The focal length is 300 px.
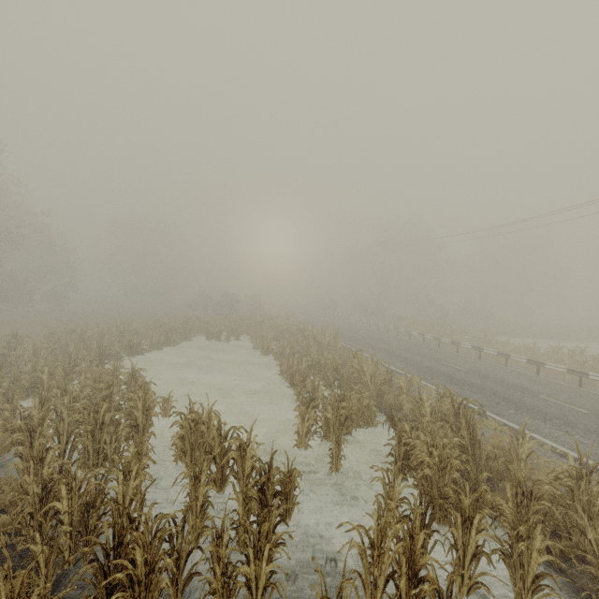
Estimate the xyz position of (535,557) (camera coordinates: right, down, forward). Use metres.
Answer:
(3.46, 3.78, 4.39)

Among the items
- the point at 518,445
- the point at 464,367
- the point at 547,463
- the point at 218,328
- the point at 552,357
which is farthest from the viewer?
the point at 218,328

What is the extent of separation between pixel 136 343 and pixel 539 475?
67.2 feet

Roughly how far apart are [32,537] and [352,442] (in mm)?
8278

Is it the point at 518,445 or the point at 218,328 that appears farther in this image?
the point at 218,328

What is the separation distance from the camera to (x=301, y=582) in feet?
16.4

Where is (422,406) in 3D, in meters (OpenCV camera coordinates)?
(3.67, 3.20, 8.94)

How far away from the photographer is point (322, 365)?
53.5 feet

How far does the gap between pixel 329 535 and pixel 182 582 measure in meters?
2.84

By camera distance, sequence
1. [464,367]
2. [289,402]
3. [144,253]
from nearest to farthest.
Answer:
[289,402] → [464,367] → [144,253]

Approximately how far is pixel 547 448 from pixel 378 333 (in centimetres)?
2154

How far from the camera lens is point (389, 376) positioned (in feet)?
42.7

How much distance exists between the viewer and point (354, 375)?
1262 cm

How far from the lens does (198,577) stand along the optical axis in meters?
5.00

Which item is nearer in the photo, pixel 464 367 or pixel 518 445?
pixel 518 445

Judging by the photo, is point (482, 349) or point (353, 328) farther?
point (353, 328)

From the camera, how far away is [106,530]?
13.1ft

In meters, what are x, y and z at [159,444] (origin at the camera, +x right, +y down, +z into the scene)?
(-4.45, 4.60, 9.52)
